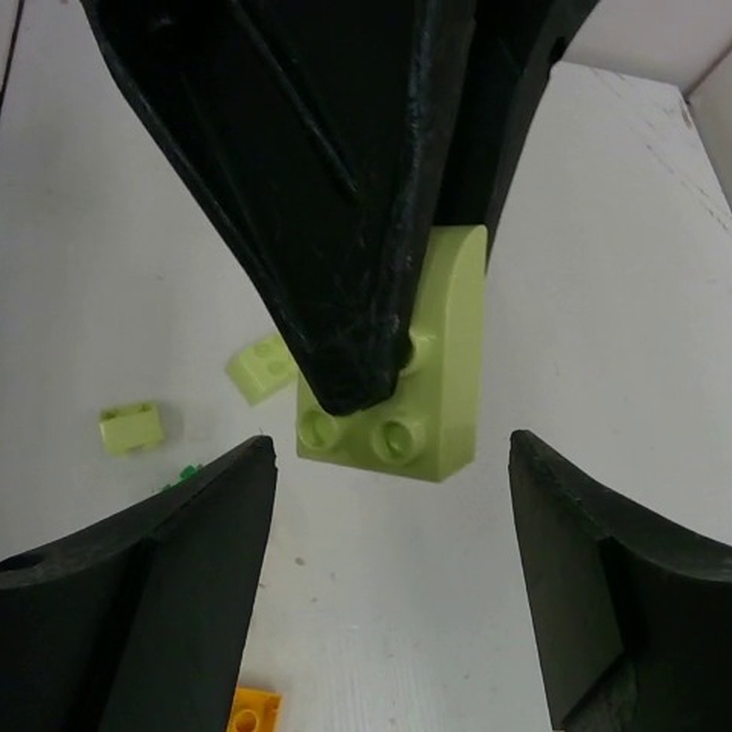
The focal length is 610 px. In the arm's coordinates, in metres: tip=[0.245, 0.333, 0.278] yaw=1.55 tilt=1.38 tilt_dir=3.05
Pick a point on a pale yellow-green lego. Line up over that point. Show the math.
Pale yellow-green lego: pixel (130, 426)
Spot straight below the gripper: (392, 448)
Offset right in the picture ≈ -0.092 m
Offset up in the picture ≈ 0.085 m
Picture right, in the arm's axes = (cos(yaw), sin(yaw)) = (cos(1.55), sin(1.55)) = (0.021, 1.000)
Picture up, in the arm's axes = (-sin(yaw), cos(yaw)) = (-1.000, 0.021)
Move = offset right × picture right + offset up × picture up = -0.092 × (0.021, 1.000) + 0.085 × (-1.000, 0.021) = (-0.087, -0.090) m
Goal = tip + move = (0.245, 0.333) + (-0.087, -0.090) = (0.158, 0.243) m
Length of the move = √((-0.087)² + (-0.090)²) = 0.125 m
Lined up to begin with (within 0.02 m)? 0.125 ≥ 0.02, so no
